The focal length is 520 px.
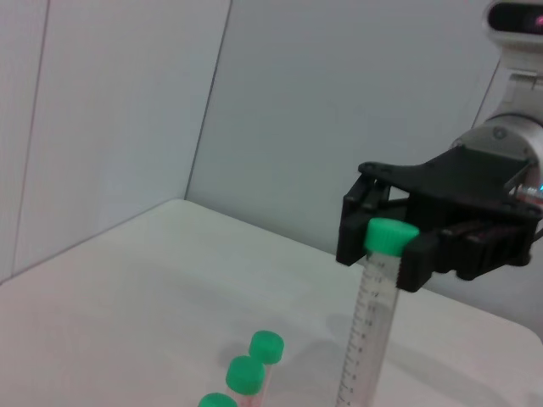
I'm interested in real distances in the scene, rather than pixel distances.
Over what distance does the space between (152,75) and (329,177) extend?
12.16 inches

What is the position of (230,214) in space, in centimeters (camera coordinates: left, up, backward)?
(5.7, -1.4, -83.6)

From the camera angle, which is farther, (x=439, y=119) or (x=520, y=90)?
(x=439, y=119)

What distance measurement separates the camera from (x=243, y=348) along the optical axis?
1.642 feet

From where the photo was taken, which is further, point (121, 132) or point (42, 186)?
point (121, 132)

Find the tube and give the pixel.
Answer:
(365, 322)

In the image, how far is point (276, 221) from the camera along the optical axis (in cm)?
81.9

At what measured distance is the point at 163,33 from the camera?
592 millimetres

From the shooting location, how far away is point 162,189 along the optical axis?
2.472ft

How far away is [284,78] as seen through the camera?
757 millimetres

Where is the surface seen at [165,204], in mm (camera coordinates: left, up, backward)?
(152, 2, -787)

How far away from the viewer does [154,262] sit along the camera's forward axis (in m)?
0.609

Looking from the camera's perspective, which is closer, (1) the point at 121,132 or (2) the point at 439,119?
(1) the point at 121,132

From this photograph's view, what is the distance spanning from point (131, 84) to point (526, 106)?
395 mm

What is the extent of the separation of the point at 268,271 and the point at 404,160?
0.259 m

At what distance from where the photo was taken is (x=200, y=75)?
0.729 meters

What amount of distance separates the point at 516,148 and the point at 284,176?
0.484m

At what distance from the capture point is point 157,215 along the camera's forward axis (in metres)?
0.736
